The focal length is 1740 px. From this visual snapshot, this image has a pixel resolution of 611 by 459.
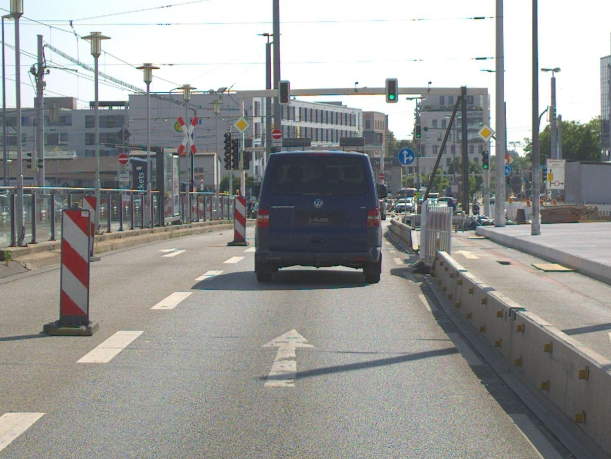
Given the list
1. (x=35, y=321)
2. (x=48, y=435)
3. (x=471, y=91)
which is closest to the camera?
(x=48, y=435)

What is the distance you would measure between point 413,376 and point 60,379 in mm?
2703

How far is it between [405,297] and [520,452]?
41.9ft

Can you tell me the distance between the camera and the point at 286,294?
23.0 m

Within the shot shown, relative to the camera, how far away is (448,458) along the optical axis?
9603mm

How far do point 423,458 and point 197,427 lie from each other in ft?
5.70

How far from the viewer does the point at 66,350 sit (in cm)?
1544

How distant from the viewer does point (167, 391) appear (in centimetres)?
1252

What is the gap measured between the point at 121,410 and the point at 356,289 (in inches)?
511

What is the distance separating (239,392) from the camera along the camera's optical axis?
1251 centimetres

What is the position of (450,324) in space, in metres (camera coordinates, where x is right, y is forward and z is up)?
(1.54, 18.52, -1.00)

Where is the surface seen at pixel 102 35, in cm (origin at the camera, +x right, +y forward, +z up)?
(-457, 3932, 432)

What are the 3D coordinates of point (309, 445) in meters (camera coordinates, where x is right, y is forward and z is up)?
(0.02, 10.07, -1.23)

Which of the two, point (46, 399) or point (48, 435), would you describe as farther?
point (46, 399)

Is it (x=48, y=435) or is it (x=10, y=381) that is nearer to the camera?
(x=48, y=435)

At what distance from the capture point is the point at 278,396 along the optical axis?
12.3m

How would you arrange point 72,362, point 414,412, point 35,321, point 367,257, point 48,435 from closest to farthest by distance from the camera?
1. point 48,435
2. point 414,412
3. point 72,362
4. point 35,321
5. point 367,257

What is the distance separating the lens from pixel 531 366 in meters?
12.7

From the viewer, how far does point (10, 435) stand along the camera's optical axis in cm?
1029

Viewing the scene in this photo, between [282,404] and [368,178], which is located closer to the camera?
[282,404]

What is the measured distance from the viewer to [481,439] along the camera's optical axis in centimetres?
1033

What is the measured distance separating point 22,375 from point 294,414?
3.00 m

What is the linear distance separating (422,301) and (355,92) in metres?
54.5
